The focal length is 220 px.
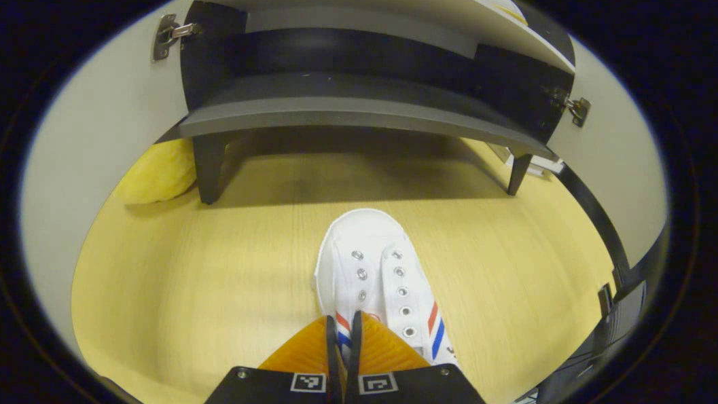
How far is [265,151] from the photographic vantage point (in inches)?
12.50

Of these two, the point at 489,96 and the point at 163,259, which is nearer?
the point at 163,259

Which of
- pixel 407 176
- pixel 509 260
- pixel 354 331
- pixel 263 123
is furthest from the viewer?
pixel 407 176

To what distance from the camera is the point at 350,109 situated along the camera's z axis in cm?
16.5

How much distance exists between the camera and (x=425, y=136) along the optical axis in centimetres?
43.4

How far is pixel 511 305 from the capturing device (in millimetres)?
185

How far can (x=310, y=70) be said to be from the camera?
313mm

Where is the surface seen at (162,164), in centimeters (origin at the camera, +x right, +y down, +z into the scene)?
(-22.0, -5.5, 16.8)

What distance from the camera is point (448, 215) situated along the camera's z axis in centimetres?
27.4

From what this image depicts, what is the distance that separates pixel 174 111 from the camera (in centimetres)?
12.1

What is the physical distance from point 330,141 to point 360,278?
0.283m

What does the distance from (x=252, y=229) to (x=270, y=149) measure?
0.172 meters

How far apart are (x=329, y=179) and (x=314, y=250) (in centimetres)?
11.9

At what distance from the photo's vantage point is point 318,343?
3.68 inches

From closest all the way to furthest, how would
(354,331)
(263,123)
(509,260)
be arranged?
(354,331) < (263,123) < (509,260)

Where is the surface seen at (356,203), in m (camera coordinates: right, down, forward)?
(-0.002, 0.002, 0.264)

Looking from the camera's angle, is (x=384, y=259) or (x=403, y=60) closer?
(x=384, y=259)

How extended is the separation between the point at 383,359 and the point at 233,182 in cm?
28.2

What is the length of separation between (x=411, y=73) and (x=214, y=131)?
1.327ft

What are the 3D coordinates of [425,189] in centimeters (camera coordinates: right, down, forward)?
(9.7, -2.1, 30.5)

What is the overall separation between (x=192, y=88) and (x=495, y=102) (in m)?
0.513

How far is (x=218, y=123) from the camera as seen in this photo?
0.140 metres

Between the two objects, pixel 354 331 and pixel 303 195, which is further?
pixel 303 195
